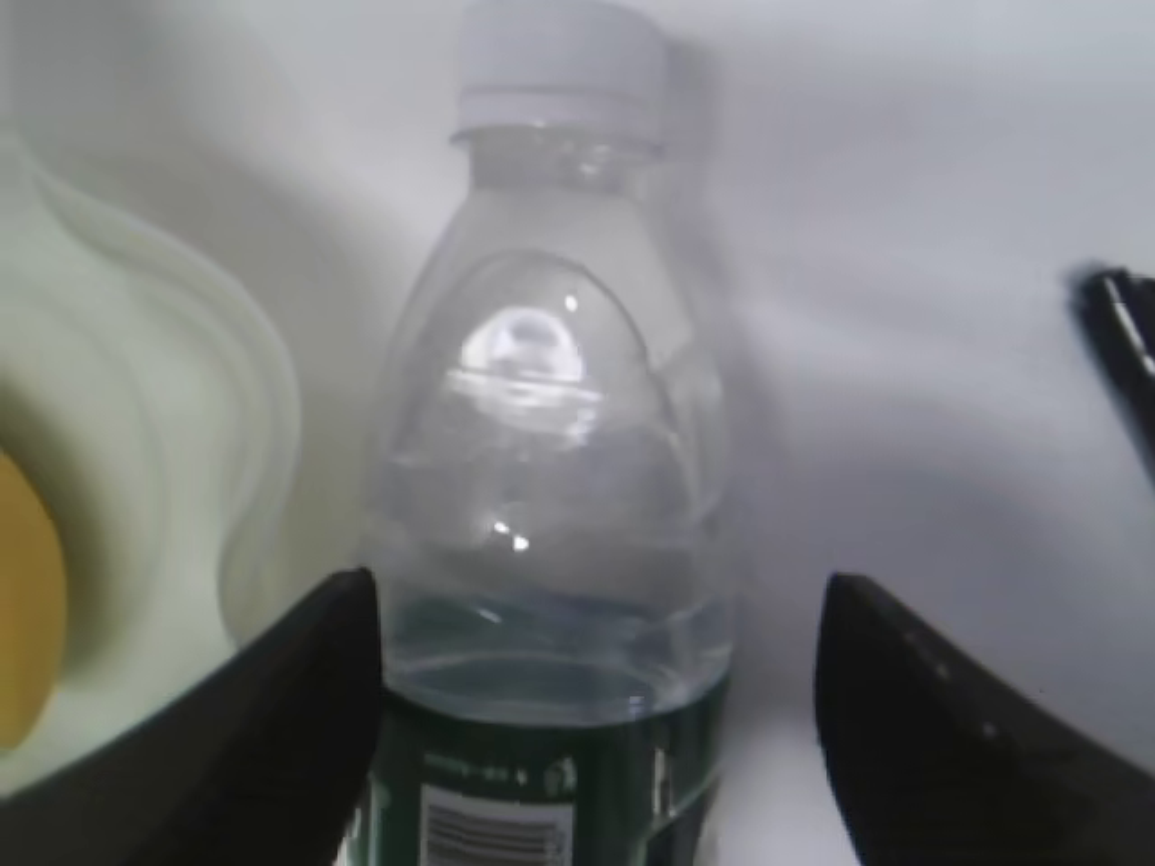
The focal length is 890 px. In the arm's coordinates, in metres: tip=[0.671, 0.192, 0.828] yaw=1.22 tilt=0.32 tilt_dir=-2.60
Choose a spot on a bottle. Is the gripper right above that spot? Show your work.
Bottle: at (547, 479)
Where the gripper would land: (647, 569)
Offset right in the image: about -0.018 m
Offset up in the image: about 0.016 m
Image right, in the arm's axes = (cos(yaw), sin(yaw)) = (cos(1.22), sin(1.22)) = (0.344, 0.939)
Image up, in the arm's axes = (-sin(yaw), cos(yaw)) = (-0.939, 0.344)
Move = offset right * image right + offset up * image up = -0.018 * (0.344, 0.939) + 0.016 * (-0.939, 0.344) = (-0.021, -0.011) m
Target = tip + move = (0.671, 0.192) + (-0.021, -0.011) = (0.650, 0.181) m
Distance to move = sqrt((-0.021)^2 + (-0.011)^2) = 0.024 m
Lined up (within 0.02 m)? 0.024 >= 0.02, so no
